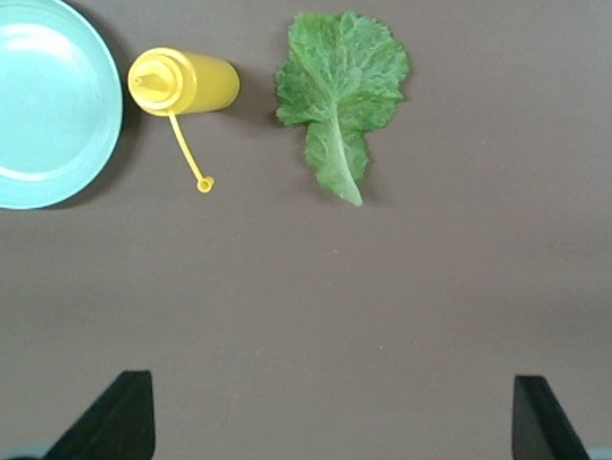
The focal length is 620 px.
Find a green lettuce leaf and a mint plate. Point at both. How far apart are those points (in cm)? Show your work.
Green lettuce leaf: at (340, 84), depth ≈ 54.2 cm
Mint plate: at (11, 95), depth ≈ 56.1 cm
Difference in the image plane ≈ 30.4 cm
Depth difference = 56.1 − 54.2 = 1.9 cm
Total distance = √(difference in the image plane² + depth difference²) = √(30.4² + 1.9²) = 30.5 cm
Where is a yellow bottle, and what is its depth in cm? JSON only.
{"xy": [184, 81], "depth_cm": 41.9}
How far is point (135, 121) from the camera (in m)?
0.569
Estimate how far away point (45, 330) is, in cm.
59.8
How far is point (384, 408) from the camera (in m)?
0.605
